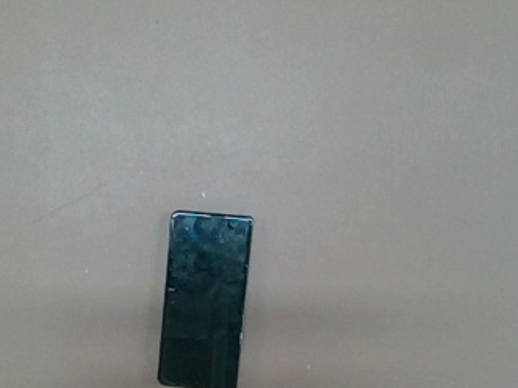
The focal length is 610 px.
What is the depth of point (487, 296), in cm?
53.9
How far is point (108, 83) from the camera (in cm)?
51.9
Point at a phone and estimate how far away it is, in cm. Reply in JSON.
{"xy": [207, 244], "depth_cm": 52.8}
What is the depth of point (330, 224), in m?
0.532
